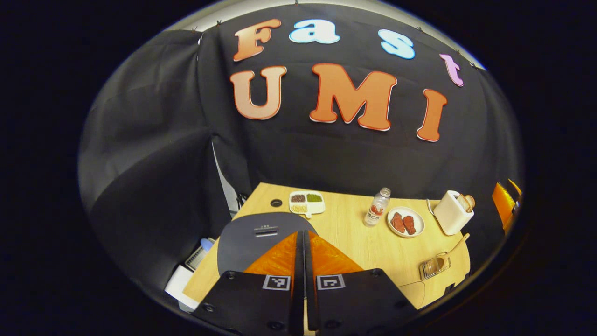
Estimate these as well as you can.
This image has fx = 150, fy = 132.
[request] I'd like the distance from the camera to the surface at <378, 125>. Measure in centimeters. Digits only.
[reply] 53.9
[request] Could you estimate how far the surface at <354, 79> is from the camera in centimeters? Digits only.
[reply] 46.4
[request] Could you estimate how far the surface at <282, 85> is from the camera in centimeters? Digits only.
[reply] 56.3
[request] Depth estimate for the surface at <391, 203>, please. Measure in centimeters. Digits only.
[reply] 64.7
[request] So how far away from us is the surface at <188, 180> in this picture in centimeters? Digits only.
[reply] 68.2
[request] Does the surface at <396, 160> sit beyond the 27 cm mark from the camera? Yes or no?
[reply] Yes
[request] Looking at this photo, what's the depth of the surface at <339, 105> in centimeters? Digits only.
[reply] 54.2
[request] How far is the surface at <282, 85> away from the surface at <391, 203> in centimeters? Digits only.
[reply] 83.5
